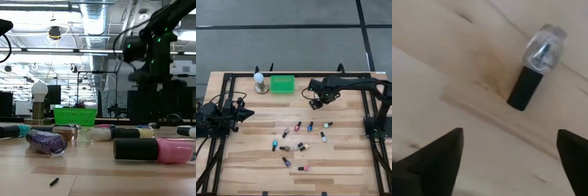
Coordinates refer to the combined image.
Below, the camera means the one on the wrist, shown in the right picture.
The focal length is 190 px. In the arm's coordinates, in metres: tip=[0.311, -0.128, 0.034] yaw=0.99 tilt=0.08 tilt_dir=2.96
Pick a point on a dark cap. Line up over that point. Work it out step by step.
Dark cap: pixel (525, 89)
Spot straight below the gripper: (507, 108)
Offset right in the image ≈ 0.014 m
Offset up in the image ≈ 0.019 m
Image right, in the arm's axes = (cos(yaw), sin(yaw)) = (cos(0.99), sin(0.99)) = (0.549, 0.836)
Image up, in the arm's axes = (-sin(yaw), cos(yaw)) = (-0.836, 0.549)
Move = offset right × image right + offset up × image up = 0.014 × (0.549, 0.836) + 0.019 × (-0.836, 0.549) = (-0.008, 0.022) m
New position = tip + move = (0.311, -0.128) + (-0.008, 0.022) = (0.303, -0.106) m
Distance to move = √((-0.008)² + 0.022²) = 0.023 m
Lined up to begin with (within 0.02 m)? 0.023 ≥ 0.02, so no
